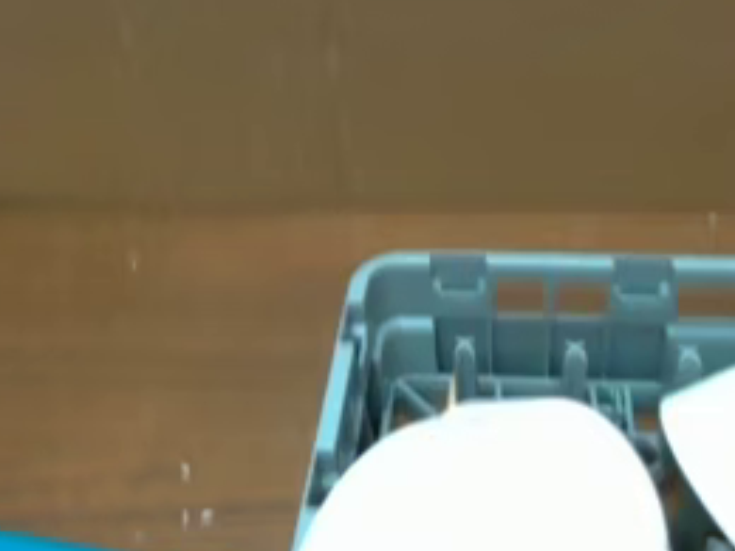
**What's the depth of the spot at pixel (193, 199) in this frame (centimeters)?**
About 73.2 centimetres.

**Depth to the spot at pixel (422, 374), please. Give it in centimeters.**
About 53.4 centimetres.

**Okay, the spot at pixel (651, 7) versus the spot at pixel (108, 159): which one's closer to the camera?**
The spot at pixel (651, 7).

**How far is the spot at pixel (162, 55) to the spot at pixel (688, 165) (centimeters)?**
About 38.4 centimetres.

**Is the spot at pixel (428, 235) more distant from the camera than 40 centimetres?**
Yes.

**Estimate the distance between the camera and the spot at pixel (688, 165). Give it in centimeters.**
About 65.4 centimetres.

